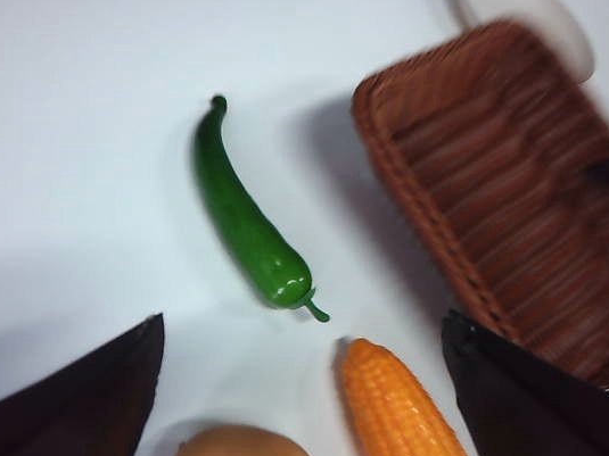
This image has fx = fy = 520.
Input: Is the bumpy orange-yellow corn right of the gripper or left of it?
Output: Right
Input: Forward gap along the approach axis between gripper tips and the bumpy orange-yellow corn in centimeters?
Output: 8.6 cm
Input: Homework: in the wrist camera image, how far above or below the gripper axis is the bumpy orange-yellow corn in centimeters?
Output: Down by 12.5 cm
